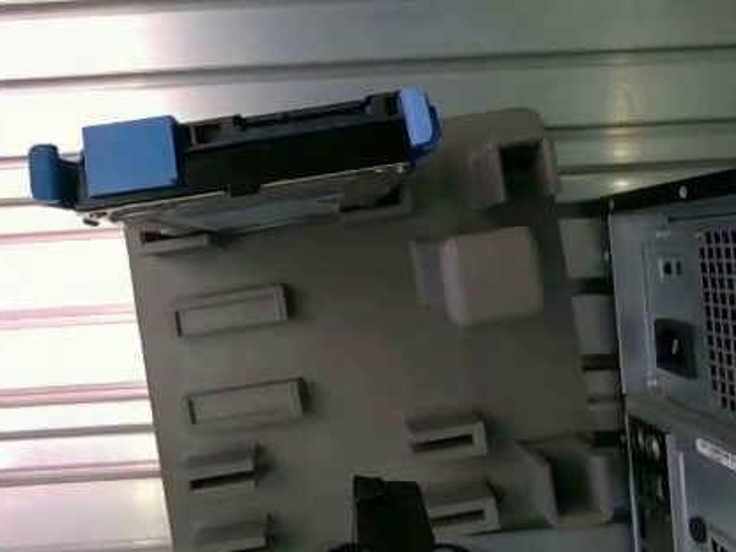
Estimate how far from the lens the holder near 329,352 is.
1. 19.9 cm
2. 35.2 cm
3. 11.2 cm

2

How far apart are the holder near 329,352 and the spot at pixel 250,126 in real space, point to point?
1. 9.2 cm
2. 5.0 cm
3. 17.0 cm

3

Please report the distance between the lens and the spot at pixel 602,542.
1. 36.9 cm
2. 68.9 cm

1

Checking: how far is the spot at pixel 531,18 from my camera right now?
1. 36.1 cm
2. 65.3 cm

1

